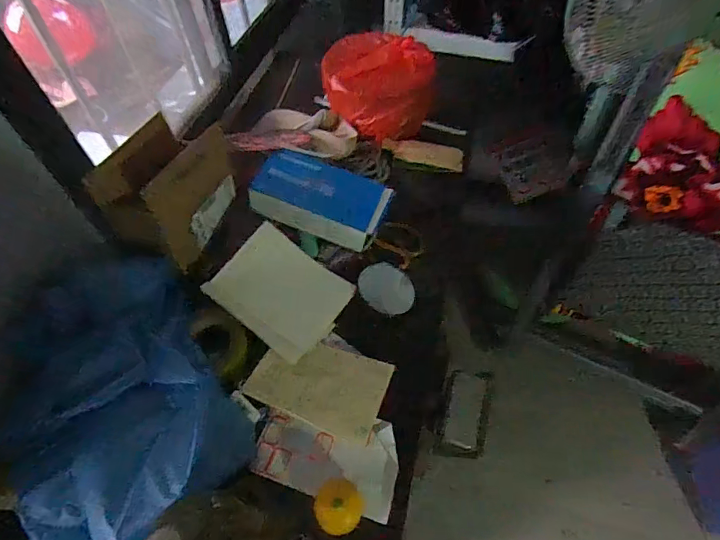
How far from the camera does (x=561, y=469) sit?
52.14 inches

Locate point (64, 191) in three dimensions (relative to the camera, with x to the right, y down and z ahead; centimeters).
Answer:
(-42.5, -11.3, 62.2)

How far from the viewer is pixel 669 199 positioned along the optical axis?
91.3 centimetres

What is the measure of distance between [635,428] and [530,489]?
363 millimetres

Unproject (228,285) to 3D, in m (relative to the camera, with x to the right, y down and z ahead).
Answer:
(-0.211, 0.025, 0.694)

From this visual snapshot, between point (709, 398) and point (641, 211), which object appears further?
point (709, 398)

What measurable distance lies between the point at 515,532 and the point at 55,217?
1451mm

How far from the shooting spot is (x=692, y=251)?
100.9cm

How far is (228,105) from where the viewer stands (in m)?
0.973

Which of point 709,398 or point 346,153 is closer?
point 346,153

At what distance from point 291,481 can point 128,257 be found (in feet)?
1.447

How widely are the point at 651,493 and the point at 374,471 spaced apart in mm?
1065

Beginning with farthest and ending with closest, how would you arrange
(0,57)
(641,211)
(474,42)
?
(474,42), (641,211), (0,57)

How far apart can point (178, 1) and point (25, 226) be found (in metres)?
0.489

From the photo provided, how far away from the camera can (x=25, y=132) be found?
555mm

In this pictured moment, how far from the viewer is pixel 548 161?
135.5cm

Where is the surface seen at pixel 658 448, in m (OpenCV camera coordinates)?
(0.823, 0.494, 1.194)

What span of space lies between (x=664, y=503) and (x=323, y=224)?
1.207 meters

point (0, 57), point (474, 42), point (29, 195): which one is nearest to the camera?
point (0, 57)

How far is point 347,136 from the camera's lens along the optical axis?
89.4cm

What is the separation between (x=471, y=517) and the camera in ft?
4.523

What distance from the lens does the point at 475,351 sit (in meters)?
1.466

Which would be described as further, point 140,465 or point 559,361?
point 559,361
